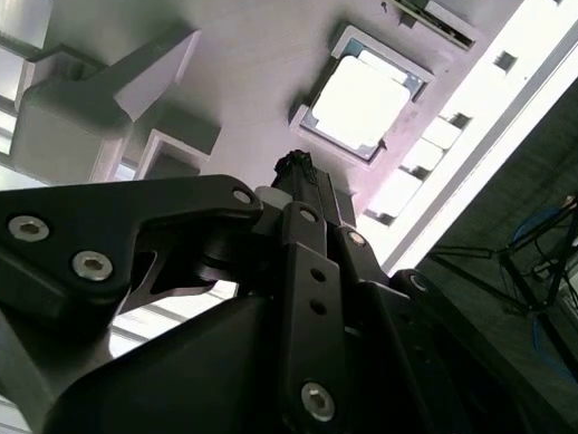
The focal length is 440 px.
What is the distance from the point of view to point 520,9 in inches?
9.30

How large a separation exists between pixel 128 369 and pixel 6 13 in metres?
0.262

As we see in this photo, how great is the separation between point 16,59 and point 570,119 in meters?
1.239

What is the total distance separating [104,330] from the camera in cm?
7.5

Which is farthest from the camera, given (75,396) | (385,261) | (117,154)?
(385,261)

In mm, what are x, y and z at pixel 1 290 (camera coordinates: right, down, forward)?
(-47, 12, 70)

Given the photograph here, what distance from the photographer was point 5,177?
0.967 ft

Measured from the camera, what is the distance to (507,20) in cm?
23.4

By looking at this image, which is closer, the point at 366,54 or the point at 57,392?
the point at 57,392

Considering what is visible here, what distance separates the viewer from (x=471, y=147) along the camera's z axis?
0.915 feet

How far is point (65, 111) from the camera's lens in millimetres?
120

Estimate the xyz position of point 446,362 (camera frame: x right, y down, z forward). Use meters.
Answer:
(0.037, 0.034, 0.105)

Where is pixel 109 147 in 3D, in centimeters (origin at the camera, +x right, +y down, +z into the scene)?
(-5.2, -2.0, 12.6)

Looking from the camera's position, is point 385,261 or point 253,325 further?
point 385,261

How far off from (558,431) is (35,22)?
29.4 centimetres

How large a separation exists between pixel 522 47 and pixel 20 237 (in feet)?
0.871

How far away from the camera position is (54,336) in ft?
0.234

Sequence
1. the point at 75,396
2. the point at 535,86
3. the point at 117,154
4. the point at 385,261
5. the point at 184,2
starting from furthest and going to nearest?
the point at 385,261, the point at 535,86, the point at 184,2, the point at 117,154, the point at 75,396

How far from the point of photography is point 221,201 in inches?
4.32

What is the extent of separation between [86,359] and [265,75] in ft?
0.684

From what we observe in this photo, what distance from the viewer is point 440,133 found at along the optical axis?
274 millimetres

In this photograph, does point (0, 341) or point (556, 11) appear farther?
point (556, 11)

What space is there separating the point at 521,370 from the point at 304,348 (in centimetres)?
183.8
